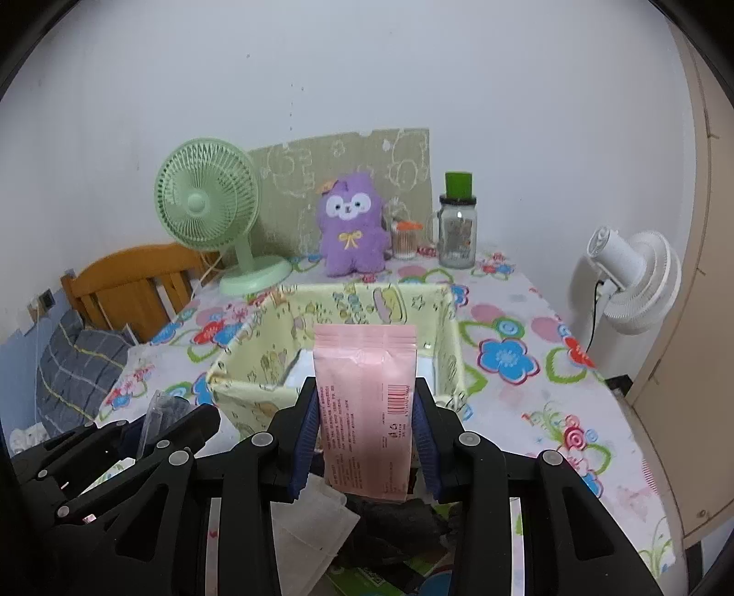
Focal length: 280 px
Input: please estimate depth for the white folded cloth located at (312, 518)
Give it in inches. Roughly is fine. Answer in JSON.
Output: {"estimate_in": 5}
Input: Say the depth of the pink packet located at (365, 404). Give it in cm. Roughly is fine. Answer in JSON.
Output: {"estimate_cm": 10}
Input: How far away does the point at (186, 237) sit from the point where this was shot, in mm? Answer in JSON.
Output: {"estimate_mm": 424}
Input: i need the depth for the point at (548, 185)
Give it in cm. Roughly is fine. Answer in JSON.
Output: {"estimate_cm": 53}
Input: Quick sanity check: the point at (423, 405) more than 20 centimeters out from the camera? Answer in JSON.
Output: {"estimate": false}
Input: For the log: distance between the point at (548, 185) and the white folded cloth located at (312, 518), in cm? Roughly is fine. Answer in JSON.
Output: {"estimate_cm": 76}
